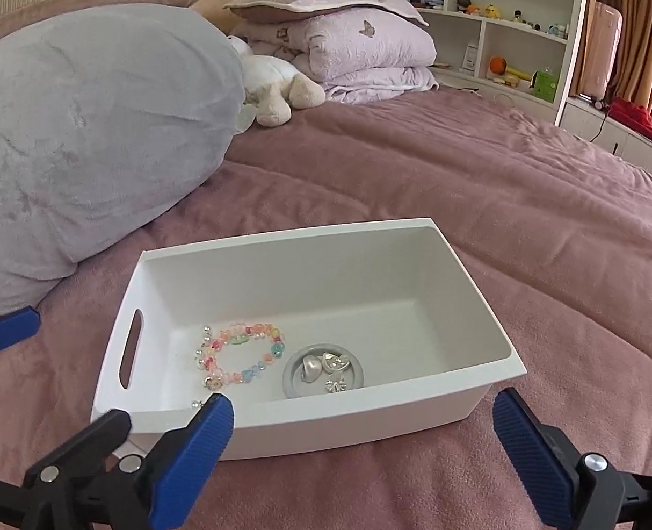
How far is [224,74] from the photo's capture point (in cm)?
42.5

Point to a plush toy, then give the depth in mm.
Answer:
[279, 87], 754 mm

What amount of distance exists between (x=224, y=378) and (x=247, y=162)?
0.46 metres

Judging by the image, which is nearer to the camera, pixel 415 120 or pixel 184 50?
pixel 184 50

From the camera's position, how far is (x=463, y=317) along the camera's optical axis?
25.5 centimetres

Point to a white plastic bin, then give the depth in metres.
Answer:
(472, 293), 0.239 metres

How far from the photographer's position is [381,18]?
82.0 centimetres

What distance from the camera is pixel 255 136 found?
27.60 inches

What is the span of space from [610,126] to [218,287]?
1.75 m

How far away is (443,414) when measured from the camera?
0.712ft

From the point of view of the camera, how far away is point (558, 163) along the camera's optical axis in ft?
2.11

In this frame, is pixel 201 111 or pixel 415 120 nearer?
pixel 201 111

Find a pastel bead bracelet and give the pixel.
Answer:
(241, 353)

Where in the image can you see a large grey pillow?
[69, 130]

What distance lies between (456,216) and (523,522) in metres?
0.38

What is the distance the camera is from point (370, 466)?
0.719ft

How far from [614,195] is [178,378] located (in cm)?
91.2

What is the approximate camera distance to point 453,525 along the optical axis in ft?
0.56

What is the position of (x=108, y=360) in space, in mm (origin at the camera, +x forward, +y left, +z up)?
(196, 162, -64)

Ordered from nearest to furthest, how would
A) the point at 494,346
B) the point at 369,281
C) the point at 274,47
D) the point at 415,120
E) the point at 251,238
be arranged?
1. the point at 494,346
2. the point at 251,238
3. the point at 369,281
4. the point at 415,120
5. the point at 274,47

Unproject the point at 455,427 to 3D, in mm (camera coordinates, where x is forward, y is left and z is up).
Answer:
(238, -107, -136)

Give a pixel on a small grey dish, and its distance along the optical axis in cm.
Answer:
(324, 372), 29.3 cm
